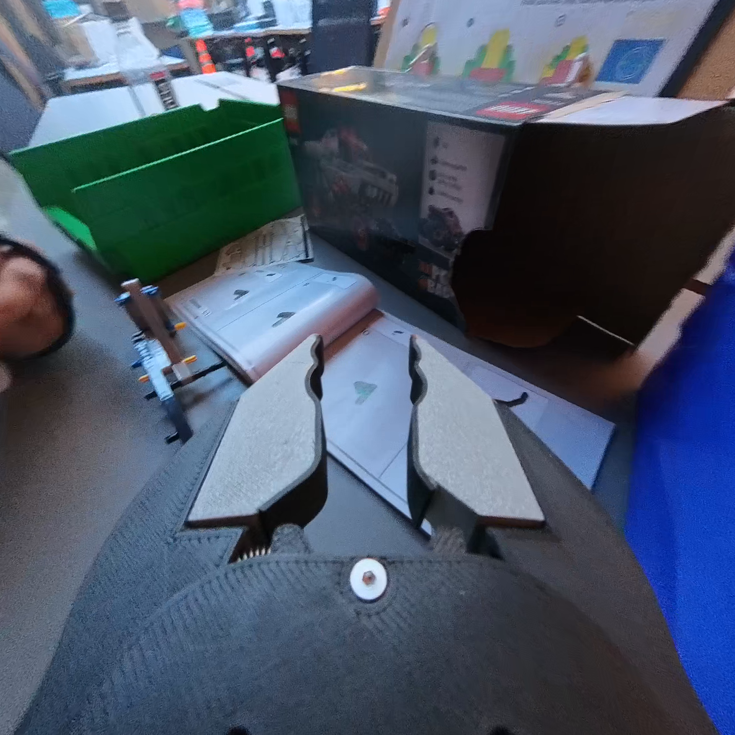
how far is the surface at (x=689, y=95) from the dark set box at pixel (x=397, y=178) in real life
Use cm. 19.1 cm
I'd like the distance from the camera to the open instruction booklet at pixel (x=278, y=314). Use cm. 25.3 cm
how far apart the open instruction booklet at pixel (x=278, y=314) and the blue sleeve at pixel (x=683, y=477)
Use cm. 25.3 cm
I want to know how far the surface at (x=142, y=128) is from the camera. Use cm. 42.6 cm
